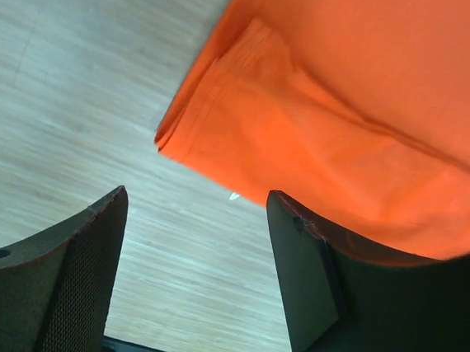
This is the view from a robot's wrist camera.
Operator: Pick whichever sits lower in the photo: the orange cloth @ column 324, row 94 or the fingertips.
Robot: the fingertips
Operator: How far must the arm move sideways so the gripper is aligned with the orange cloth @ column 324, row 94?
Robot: 0.084 m right
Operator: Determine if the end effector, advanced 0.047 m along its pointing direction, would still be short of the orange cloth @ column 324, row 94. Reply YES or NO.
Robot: YES
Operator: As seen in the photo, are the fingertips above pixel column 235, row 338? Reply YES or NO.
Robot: YES
